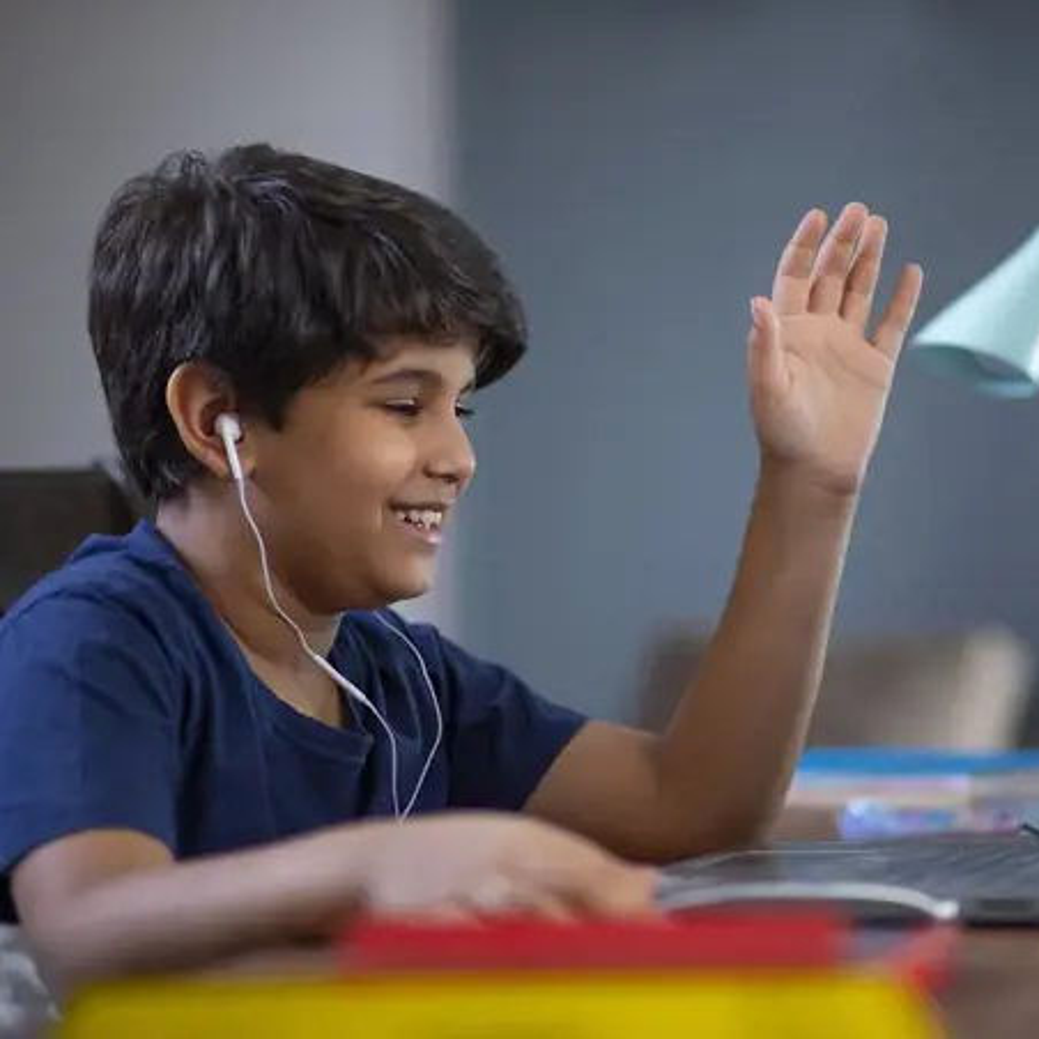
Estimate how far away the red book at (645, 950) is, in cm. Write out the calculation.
Edge pixels: (348, 930), (950, 950)
Real span ≈ 20.6 cm
Apparent span = √((950 - 348)² + (950 - 930)²) = 602 px
Focal length ≈ 4870 px
Depth = focal length × real span / apparent span = 4870 × 20.6 / 602 = 166.6 cm
